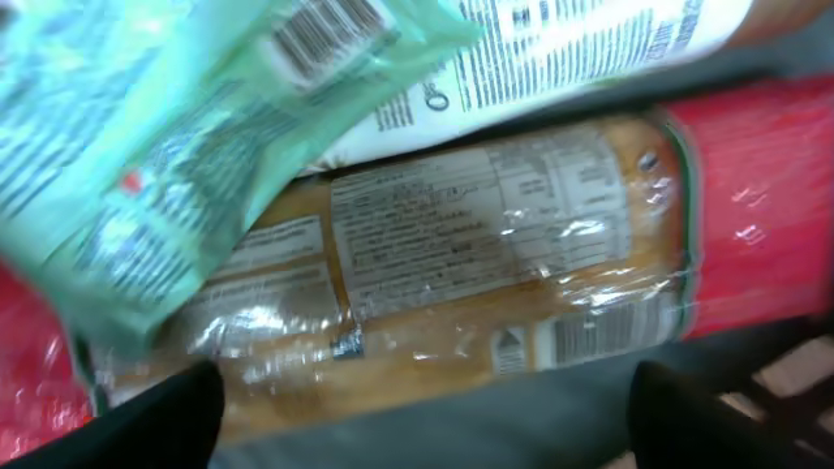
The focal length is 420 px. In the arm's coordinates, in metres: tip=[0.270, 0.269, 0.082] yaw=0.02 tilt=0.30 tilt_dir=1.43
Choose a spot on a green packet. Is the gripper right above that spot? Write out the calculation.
Green packet: at (250, 77)
Going straight down, the gripper lands at: (410, 333)
Gap right in the image ≈ -0.038 m
Gap up in the image ≈ 0.068 m
Image right, in the arm's axes = (cos(yaw), sin(yaw)) = (cos(0.02), sin(0.02)) = (1.000, 0.020)
Image up, in the arm's axes = (-sin(yaw), cos(yaw)) = (-0.020, 1.000)
Move = gap right · image right + gap up · image up = -0.038 · (1.000, 0.020) + 0.068 · (-0.020, 1.000) = (-0.039, 0.067) m
Goal = tip + move = (0.270, 0.269) + (-0.039, 0.067) = (0.231, 0.336) m
Distance to move = √((-0.039)² + 0.067²) = 0.078 m
Lined up (within 0.02 m)? 0.078 ≥ 0.02, so no
